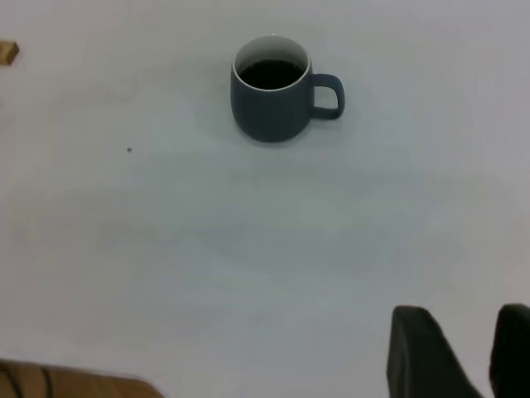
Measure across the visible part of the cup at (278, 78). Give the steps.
True size ≈ 10.9 cm
Opposite edges: (260, 37), (301, 131)
Apparent size = √((301 − 260)² + (131 − 37)²) = 103 px
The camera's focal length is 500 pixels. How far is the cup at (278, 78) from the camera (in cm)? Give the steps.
Distance = focal length × true size / apparent size = 500 × 10.9 / 103 = 52.9 cm
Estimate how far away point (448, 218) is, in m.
0.52
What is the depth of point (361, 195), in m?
0.53
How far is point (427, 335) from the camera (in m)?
0.11
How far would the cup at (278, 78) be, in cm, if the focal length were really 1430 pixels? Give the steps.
Distance = focal length × true size / apparent size = 1430 × 10.9 / 103 = 151.3 cm
